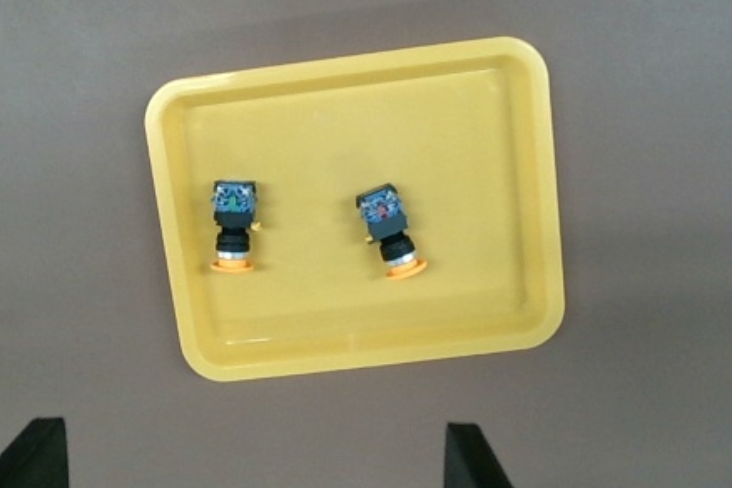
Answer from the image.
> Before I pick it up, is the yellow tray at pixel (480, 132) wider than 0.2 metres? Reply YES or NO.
YES.
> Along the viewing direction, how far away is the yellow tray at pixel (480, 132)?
I'd estimate 55.9 centimetres.
